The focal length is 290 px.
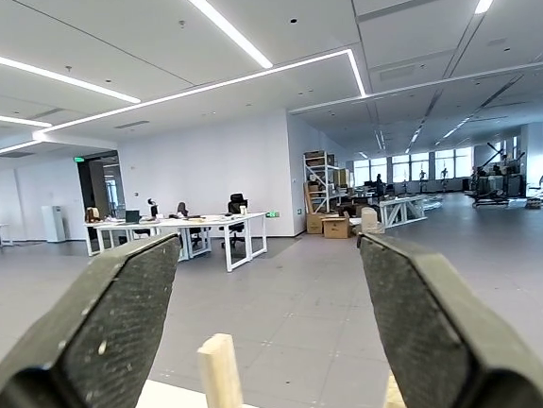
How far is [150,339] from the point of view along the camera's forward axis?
0.248ft

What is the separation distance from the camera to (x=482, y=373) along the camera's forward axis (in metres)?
0.048

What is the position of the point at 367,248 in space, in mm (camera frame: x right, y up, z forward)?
(30, -14, 90)

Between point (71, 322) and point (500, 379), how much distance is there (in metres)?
0.080

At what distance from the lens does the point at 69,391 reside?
0.173ft

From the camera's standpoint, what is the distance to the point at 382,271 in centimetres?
8.0

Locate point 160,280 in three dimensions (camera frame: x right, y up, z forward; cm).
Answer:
(-3.3, -2.2, 8.3)

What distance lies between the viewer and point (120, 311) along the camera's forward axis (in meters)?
0.064

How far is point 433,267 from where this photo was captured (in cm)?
6.5

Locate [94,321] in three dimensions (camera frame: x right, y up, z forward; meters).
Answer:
(-0.036, -0.024, 0.058)

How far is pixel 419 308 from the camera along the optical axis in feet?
0.207

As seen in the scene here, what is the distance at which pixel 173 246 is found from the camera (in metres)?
0.093

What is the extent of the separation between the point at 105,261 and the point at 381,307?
2.93 inches

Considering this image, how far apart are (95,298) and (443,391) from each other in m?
0.074

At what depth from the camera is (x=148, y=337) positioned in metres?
0.075

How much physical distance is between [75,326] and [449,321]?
74 mm
